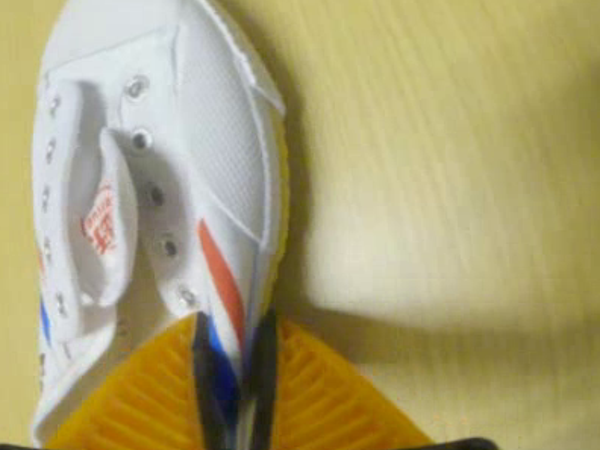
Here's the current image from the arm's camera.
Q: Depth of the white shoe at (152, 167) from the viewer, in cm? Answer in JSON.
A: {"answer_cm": 15.8}
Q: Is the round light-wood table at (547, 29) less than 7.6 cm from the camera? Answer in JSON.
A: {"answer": false}
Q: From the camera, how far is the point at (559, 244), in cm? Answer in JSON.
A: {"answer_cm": 15.4}
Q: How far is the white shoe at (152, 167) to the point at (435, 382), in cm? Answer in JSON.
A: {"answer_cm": 13.2}
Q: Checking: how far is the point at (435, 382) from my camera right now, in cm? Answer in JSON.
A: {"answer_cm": 16.7}
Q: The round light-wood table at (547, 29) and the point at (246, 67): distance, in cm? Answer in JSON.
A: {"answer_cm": 11.2}
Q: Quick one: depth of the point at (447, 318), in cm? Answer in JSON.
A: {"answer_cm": 16.6}
